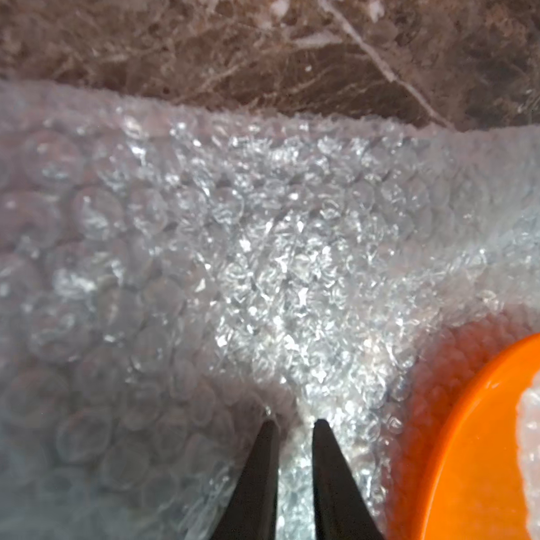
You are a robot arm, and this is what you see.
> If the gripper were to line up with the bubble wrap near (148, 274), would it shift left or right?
Left
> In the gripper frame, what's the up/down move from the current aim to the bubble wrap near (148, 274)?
Up 4.5 centimetres
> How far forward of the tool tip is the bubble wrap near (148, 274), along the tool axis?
1.6 centimetres
